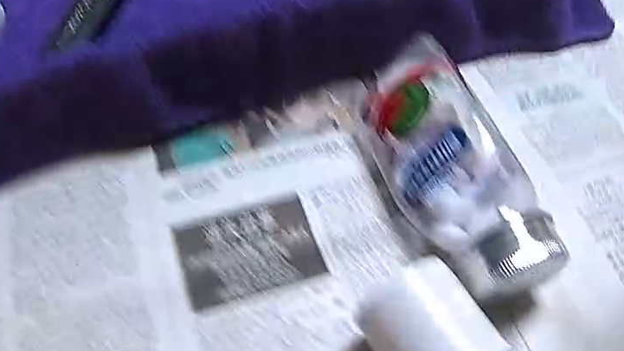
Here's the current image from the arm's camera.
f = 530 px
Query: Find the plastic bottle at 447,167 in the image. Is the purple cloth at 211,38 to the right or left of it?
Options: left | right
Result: left
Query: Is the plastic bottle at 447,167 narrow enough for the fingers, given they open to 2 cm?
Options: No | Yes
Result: No
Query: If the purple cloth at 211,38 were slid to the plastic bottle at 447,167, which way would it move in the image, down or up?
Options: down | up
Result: down
